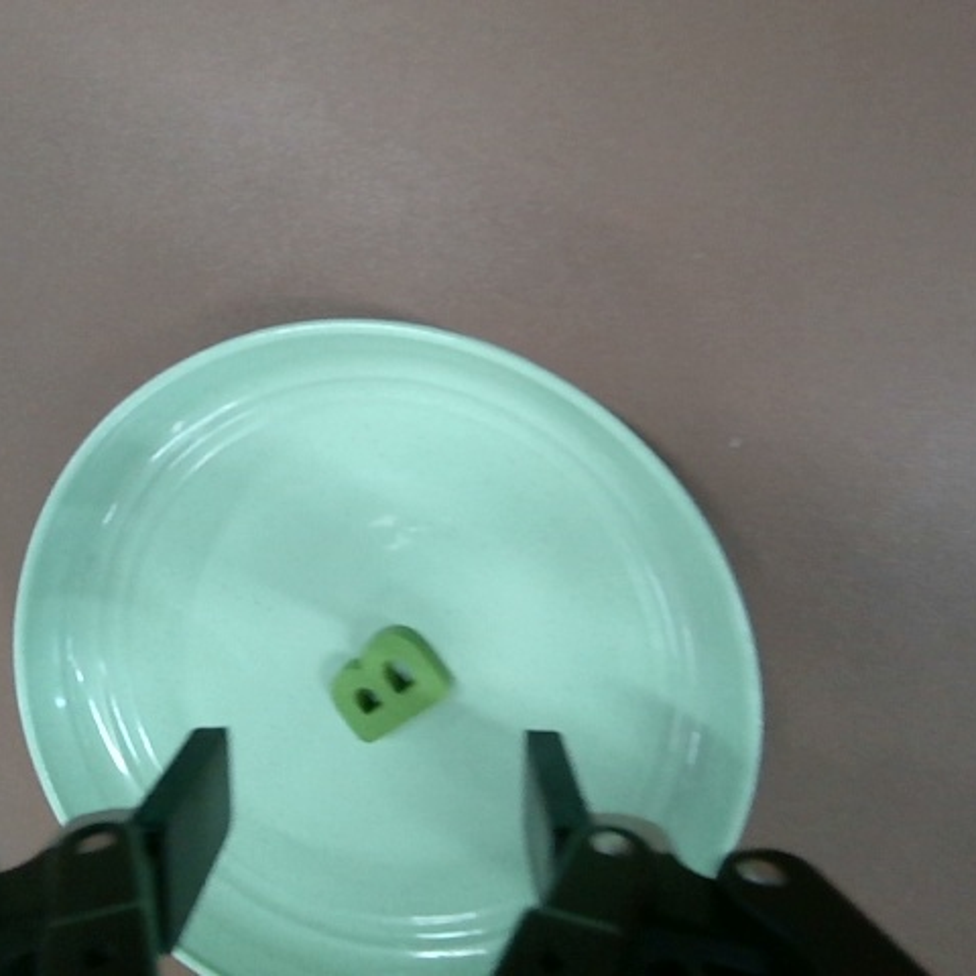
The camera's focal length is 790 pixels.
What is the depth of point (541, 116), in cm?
19.6
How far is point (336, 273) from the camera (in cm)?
21.3
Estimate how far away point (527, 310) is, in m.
0.206
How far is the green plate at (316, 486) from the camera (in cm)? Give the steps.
Real size: about 19.5 cm
Edge pixels: (17, 648), (753, 648)
Size in pixels = 753 - 17 = 736 px
Distance from the camera = focal length * real size / size in pixels = 790 * 19.5 / 736 = 20.9 cm
